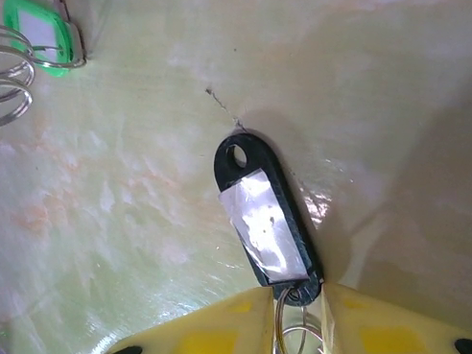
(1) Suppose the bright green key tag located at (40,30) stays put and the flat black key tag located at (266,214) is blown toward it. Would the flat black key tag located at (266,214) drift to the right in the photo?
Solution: no
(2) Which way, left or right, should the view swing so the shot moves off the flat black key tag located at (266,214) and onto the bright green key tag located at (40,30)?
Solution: left
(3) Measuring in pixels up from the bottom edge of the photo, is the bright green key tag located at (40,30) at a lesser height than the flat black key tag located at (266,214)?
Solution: no
